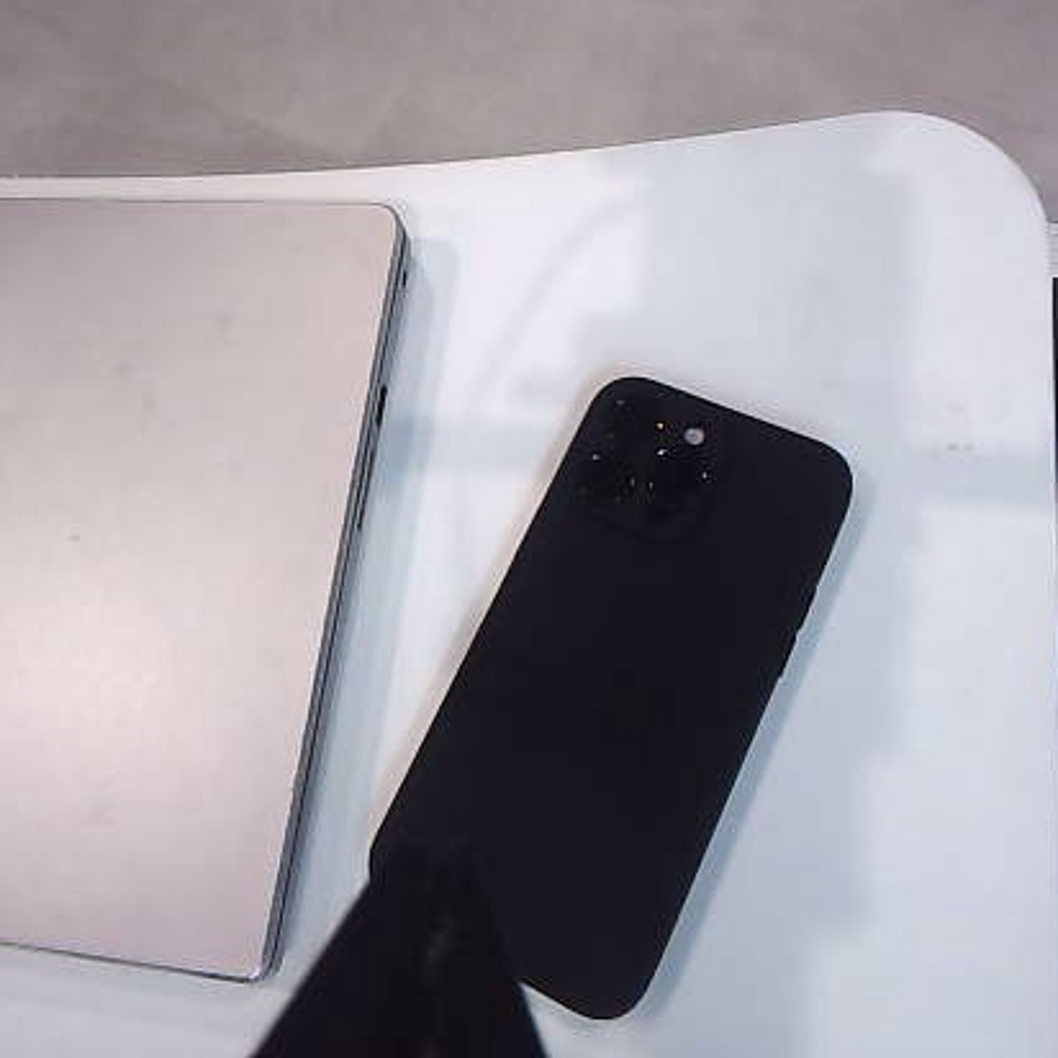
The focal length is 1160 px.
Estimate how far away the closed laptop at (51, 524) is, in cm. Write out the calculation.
Real span ≈ 23.2 cm
Endpoints: (42, 946), (58, 202)
Apparent span = √((58 - 42)² + (946 - 202)²) = 744 px
Depth = focal length × real span / apparent span = 1160 × 23.2 / 744 = 36.2 cm
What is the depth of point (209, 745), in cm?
32.0
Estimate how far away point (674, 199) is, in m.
0.379
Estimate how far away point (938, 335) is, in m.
0.346
